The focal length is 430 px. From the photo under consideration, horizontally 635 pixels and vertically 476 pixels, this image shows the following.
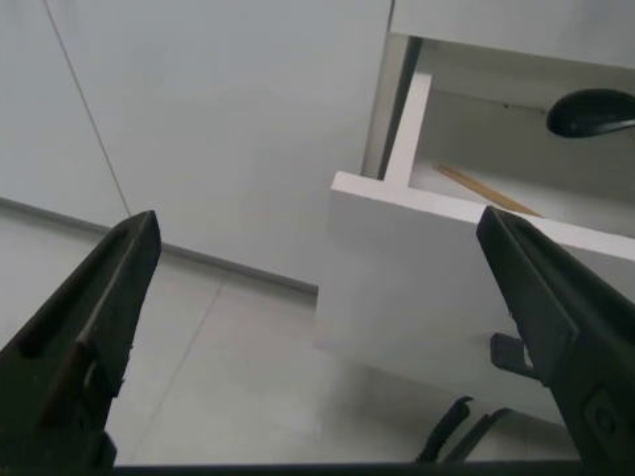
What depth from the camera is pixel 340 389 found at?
0.690 metres

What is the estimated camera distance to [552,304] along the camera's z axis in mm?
97

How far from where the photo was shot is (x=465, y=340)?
333mm

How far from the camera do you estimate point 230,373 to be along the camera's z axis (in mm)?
695

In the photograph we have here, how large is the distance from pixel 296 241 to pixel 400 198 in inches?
15.03

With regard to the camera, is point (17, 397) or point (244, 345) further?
point (244, 345)

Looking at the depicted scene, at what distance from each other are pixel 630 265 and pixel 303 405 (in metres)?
0.532

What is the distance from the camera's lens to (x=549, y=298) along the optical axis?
98 mm

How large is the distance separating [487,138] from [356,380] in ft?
1.349

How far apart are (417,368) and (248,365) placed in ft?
1.297

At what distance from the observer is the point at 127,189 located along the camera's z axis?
0.646 metres

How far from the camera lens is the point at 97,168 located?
2.060 ft

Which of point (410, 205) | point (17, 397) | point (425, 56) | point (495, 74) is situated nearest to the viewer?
point (17, 397)

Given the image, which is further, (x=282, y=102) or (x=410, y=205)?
(x=282, y=102)

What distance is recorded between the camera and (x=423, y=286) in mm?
302

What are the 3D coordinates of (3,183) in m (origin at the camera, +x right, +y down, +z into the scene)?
(-0.557, -0.097, 0.722)

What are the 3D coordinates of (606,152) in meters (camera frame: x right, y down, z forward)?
(0.367, -0.109, 0.575)

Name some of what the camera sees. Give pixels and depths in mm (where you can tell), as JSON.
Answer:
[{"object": "wooden chopsticks", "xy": [490, 195], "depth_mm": 510}, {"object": "black spoon", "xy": [609, 114]}]
